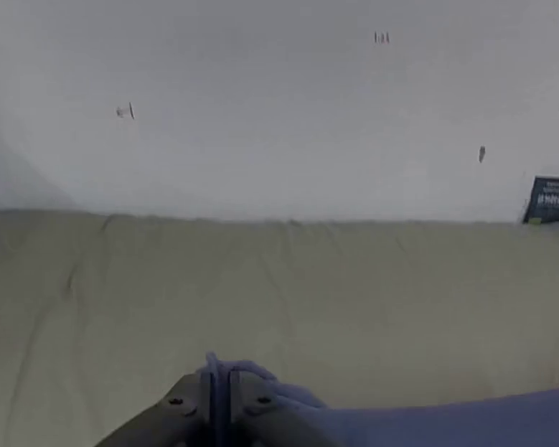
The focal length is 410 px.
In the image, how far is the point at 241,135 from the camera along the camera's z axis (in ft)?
3.347

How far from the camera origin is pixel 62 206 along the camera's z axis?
3.601 feet

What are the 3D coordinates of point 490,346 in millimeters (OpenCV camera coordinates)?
(399, 231, 688)

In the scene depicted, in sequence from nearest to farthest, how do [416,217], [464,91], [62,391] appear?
[62,391] < [464,91] < [416,217]

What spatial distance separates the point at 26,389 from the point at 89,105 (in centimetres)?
72.8

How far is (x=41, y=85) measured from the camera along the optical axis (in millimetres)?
915

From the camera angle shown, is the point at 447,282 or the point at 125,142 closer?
the point at 447,282

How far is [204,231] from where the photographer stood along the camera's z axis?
985mm

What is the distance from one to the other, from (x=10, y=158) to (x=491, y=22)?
54.98 inches

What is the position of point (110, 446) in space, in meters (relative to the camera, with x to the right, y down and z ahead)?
(-0.033, 0.046, 0.071)

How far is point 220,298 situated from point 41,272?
0.401m

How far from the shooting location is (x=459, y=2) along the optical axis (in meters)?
0.870

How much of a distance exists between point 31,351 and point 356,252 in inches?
27.99

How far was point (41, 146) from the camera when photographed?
1001mm

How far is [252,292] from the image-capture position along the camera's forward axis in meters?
0.801

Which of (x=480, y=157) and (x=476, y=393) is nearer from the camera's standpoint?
(x=476, y=393)

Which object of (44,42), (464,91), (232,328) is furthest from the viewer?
(464,91)

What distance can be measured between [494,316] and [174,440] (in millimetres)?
840

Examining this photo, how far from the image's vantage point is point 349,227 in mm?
1051

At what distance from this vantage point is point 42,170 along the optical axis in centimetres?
103.6

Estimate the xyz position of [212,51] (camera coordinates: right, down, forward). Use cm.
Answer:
(-15.4, -41.3, 90.9)

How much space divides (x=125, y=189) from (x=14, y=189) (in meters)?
0.375

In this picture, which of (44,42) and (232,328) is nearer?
(232,328)
